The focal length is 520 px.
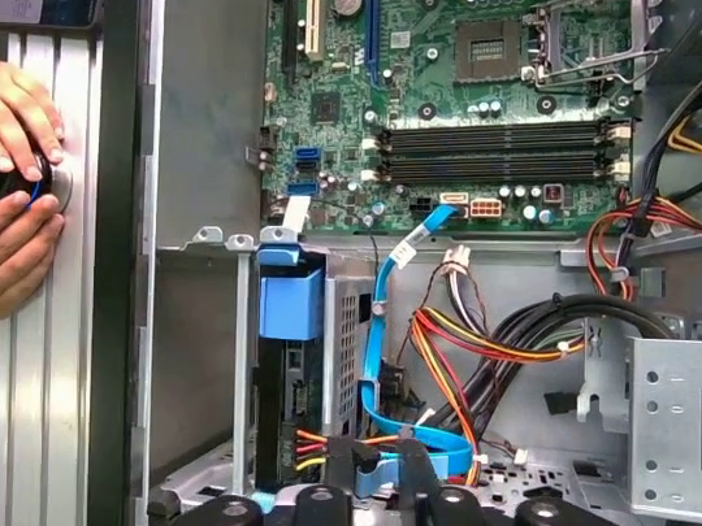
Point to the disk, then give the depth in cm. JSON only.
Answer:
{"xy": [281, 392], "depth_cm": 22.3}

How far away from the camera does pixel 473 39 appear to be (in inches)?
13.36

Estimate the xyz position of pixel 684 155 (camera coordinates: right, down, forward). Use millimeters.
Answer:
(204, -66, 314)

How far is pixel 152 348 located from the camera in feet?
0.741

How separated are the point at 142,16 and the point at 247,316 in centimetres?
14.2

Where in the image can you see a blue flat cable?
(377, 335)

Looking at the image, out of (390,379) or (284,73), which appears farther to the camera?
(284,73)

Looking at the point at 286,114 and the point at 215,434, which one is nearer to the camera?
the point at 215,434

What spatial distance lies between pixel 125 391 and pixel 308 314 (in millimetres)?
88

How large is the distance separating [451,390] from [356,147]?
178 millimetres

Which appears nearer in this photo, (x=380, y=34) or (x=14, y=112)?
(x=380, y=34)

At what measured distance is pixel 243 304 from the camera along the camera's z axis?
0.228m

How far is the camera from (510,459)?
0.339 m

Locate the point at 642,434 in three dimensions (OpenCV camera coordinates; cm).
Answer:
(10.1, 5.9, 17.7)

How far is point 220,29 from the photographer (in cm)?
32.6

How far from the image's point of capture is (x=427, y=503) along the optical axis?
10.7 centimetres

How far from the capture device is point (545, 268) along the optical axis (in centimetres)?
33.7

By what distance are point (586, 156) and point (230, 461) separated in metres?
0.273

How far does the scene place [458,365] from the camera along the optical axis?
1.143 feet
